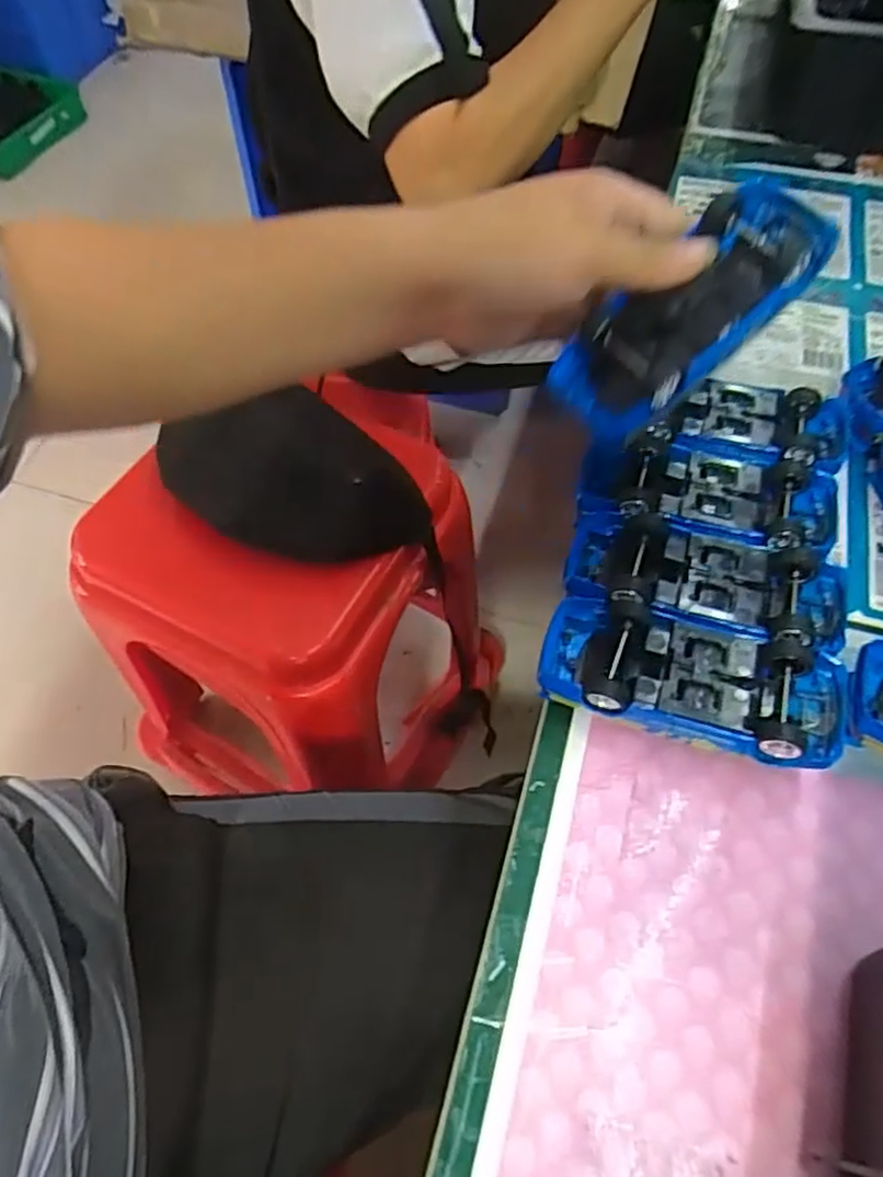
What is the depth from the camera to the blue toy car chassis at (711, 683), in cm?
34.2
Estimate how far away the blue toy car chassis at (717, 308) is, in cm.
33.3
